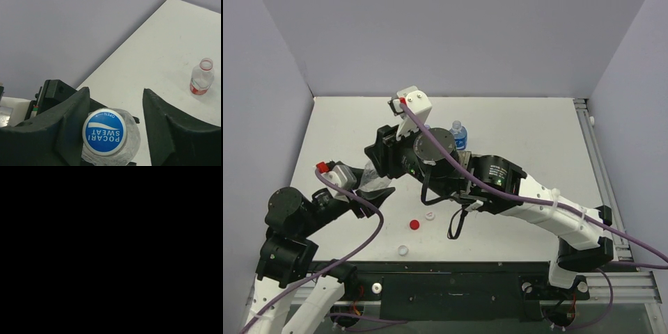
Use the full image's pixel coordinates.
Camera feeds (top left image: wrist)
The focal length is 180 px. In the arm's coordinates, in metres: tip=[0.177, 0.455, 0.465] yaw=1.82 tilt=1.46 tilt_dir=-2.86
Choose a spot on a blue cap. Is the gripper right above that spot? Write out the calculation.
Blue cap: at (105, 132)
Spot straight below the gripper: (163, 156)
Offset right in the image ≈ 0.000 m
Offset up in the image ≈ -0.040 m, after correcting for the viewing angle (in raw pixels, the point is above the landing spot)
Image right, in the arm's axes = (cos(yaw), sin(yaw)) = (cos(1.82), sin(1.82)) = (-0.247, 0.969)
Image up, in the arm's axes = (-sin(yaw), cos(yaw)) = (-0.969, -0.247)
Move = offset right × image right + offset up × image up = 0.000 × (-0.247, 0.969) + (-0.040) × (-0.969, -0.247) = (0.039, 0.010) m
Target = tip + move = (0.177, 0.455) + (0.039, 0.010) = (0.216, 0.465) m
Length of the move = √(0.039² + 0.010²) = 0.040 m
Lined up (within 0.02 m)? 0.040 ≥ 0.02, so no
